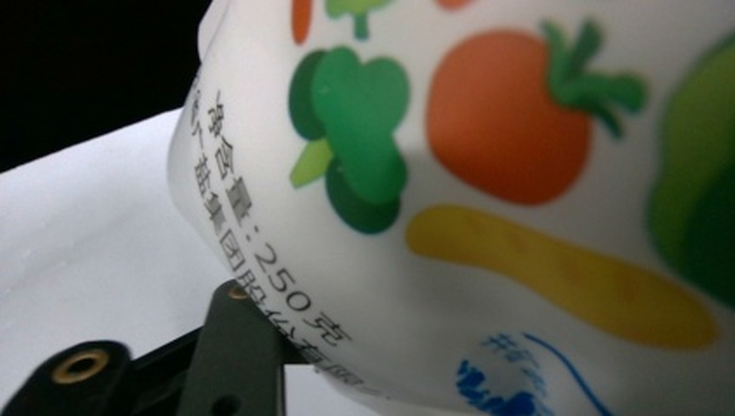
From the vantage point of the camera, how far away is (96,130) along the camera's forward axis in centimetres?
33.6

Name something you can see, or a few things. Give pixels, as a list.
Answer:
- pouch (486, 189)

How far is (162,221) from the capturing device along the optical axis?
0.219 meters

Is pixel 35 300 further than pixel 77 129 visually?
No

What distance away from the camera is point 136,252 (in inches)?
7.93

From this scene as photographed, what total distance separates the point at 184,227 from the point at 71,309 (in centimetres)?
6.3

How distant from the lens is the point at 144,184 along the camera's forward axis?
0.251m

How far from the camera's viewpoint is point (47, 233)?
0.733 ft

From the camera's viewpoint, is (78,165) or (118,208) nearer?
(118,208)

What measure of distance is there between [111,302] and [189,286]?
3.7 cm

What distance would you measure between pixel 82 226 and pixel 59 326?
0.250 ft

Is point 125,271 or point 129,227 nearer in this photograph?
point 125,271

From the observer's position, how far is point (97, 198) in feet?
0.802

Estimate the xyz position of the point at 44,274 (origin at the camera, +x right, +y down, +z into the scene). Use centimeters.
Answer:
(-17.0, 3.5, 19.7)

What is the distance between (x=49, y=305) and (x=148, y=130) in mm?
176

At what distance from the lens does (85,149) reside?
0.300 meters

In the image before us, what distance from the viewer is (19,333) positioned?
6.67 inches

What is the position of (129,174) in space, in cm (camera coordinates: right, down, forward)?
(-16.7, -2.3, 26.4)
